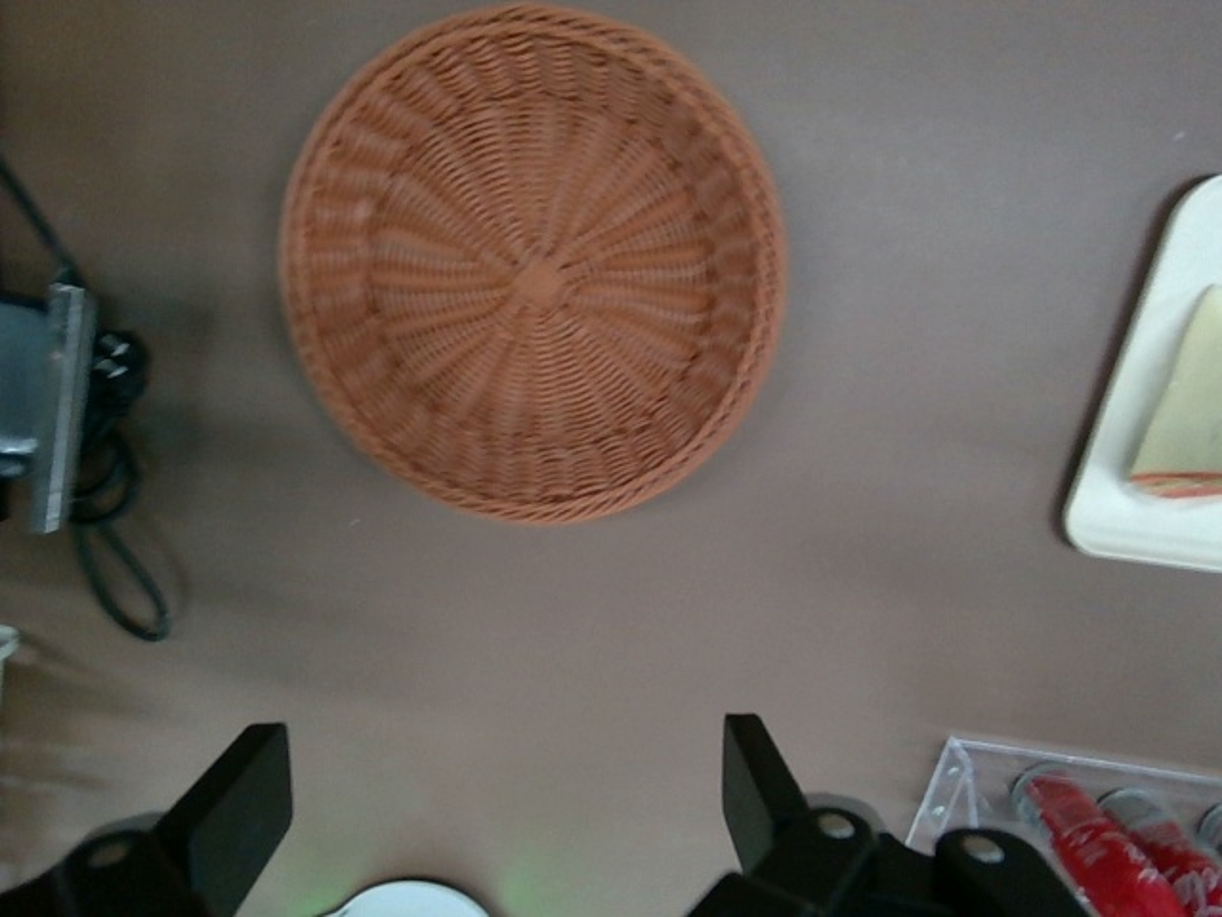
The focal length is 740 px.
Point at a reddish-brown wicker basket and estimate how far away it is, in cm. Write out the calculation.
Position in the image: (531, 239)
Endpoints: (283, 217), (781, 308)
Span in pixels = sqrt((781 - 283)^2 + (308 - 217)^2) = 506 px
Actual span: about 29.0 cm
Distance = focal length * actual span / span in pixels = 740 * 29.0 / 506 = 42.4 cm
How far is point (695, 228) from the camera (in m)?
0.459
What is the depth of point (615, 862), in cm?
64.1
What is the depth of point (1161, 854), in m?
0.569
